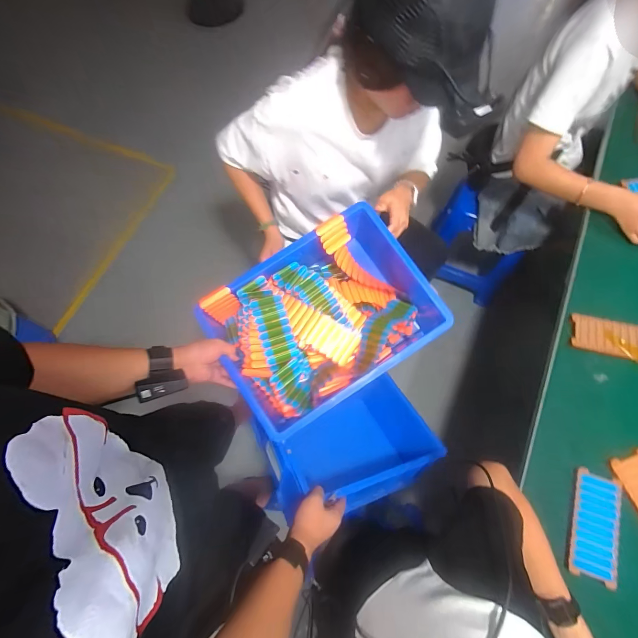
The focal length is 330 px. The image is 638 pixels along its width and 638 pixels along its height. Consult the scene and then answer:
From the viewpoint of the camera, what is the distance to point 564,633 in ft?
1.732

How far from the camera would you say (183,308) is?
7.733 feet

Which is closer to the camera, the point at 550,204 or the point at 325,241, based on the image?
the point at 325,241

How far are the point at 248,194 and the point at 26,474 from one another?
0.711 m

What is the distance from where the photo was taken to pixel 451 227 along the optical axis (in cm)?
126.7

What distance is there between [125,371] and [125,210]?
6.811 feet

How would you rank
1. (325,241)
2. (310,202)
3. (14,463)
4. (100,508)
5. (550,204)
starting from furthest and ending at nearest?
(550,204) > (310,202) > (325,241) > (100,508) > (14,463)

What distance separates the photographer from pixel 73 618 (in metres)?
0.229

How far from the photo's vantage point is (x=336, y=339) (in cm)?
62.6

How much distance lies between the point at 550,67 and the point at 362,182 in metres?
0.485

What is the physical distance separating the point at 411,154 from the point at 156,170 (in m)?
1.757

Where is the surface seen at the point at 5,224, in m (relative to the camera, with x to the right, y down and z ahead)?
(-1.932, -0.581, 2.030)

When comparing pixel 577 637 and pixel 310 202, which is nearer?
pixel 577 637

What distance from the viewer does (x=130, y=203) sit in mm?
2134

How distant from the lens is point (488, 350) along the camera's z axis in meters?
1.529

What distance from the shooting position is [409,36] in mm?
450

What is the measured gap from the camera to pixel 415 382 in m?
1.675

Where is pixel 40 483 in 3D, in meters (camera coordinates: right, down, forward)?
(-0.227, 0.135, 0.269)

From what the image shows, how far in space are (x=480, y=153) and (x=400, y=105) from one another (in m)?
0.605

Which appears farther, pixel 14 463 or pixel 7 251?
pixel 7 251

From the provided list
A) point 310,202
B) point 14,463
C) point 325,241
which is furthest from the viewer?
point 310,202

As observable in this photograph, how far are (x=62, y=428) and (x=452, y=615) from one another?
1.673 feet

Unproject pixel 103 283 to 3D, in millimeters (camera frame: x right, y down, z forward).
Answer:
(-1473, -243, 2250)
